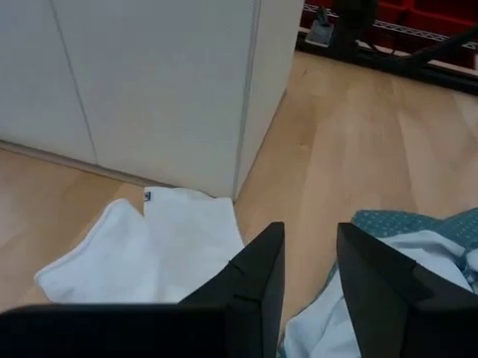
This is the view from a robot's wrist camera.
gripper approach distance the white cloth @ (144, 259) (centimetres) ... 9
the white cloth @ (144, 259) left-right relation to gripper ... left
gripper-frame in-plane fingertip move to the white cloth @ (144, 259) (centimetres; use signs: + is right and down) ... [-11, 7]
